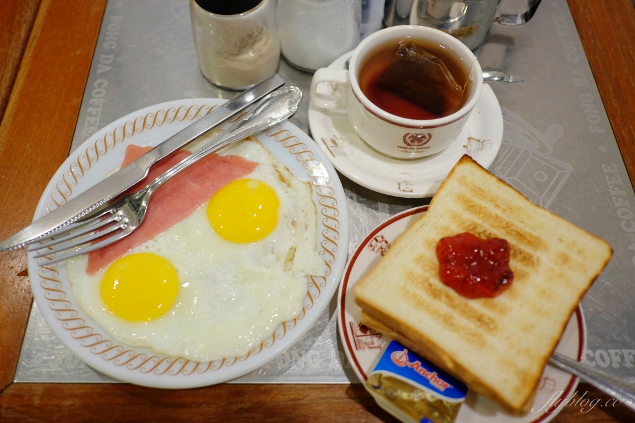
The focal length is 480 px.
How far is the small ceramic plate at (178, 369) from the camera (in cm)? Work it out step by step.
Edge pixels: (28, 254), (347, 254)
True span: about 21.8 cm
Span in the image = 347 - 28 = 319 px
Distance from the camera = focal length * true span / span in the image = 480 * 21.8 / 319 = 32.8 cm
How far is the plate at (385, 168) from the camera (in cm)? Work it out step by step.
Edge pixels: (311, 135), (503, 118)
True span: about 14.8 cm
Span in the image = sqrt((503 - 311)^2 + (135 - 118)^2) = 193 px
Distance from the camera = focal length * true span / span in the image = 480 * 14.8 / 193 = 36.8 cm
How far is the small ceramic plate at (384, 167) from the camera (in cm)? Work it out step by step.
Edge pixels: (312, 138), (503, 120)
True span: about 14.7 cm
Span in the image = sqrt((503 - 312)^2 + (138 - 120)^2) = 192 px
Distance from the camera = focal length * true span / span in the image = 480 * 14.7 / 192 = 36.8 cm
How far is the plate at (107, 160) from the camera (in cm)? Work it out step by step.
Edge pixels: (28, 255), (347, 255)
True span: about 21.8 cm
Span in the image = 347 - 28 = 319 px
Distance from the camera = focal length * true span / span in the image = 480 * 21.8 / 319 = 32.8 cm
